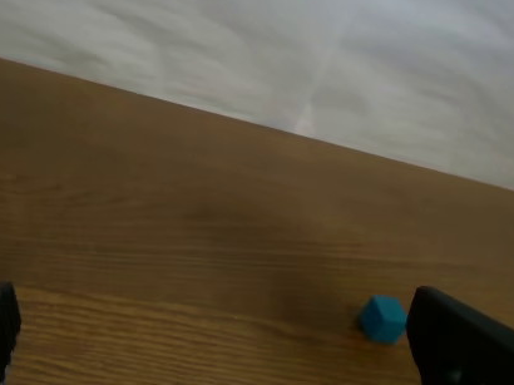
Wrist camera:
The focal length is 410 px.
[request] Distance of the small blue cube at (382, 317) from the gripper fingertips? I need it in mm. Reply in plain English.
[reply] Approximately 294 millimeters.
